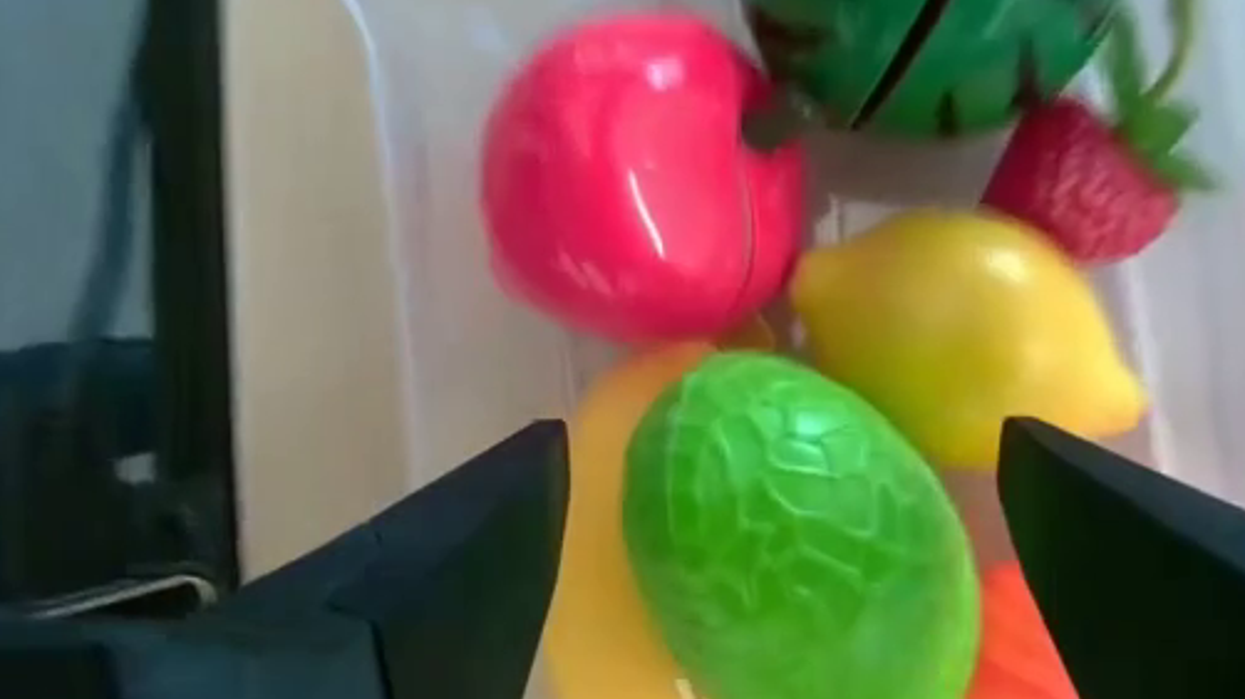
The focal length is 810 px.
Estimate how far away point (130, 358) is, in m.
0.187
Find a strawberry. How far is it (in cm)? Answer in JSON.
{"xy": [1094, 174], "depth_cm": 13.6}
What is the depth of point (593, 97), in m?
0.133
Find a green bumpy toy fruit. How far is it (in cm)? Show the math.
Location: (797, 549)
Edges: (690, 673), (914, 448)
Apparent span = sqrt((914 - 690)^2 + (673 - 448)^2) = 317 px
Physical span: about 4.5 cm
Depth = focal length * physical span / apparent span = 810 * 4.5 / 317 = 11.5 cm
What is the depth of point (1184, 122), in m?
0.139
